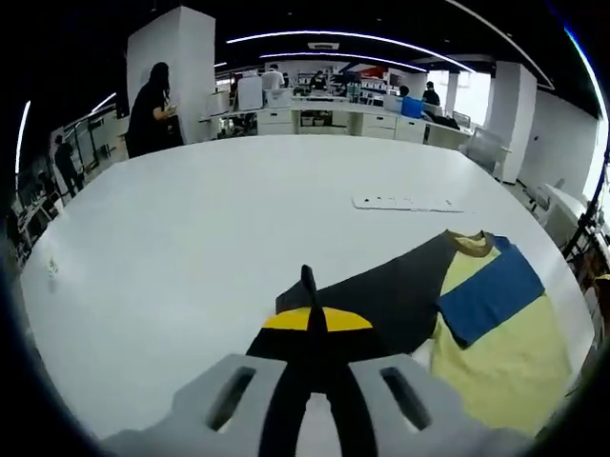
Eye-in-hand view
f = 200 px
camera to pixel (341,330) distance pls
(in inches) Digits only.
3.2

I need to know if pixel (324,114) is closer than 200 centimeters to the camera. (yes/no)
No

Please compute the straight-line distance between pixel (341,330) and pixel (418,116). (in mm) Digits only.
2672

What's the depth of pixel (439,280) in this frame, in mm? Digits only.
254

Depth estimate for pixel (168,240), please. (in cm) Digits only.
31.9

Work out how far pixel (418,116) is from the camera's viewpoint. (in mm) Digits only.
1983

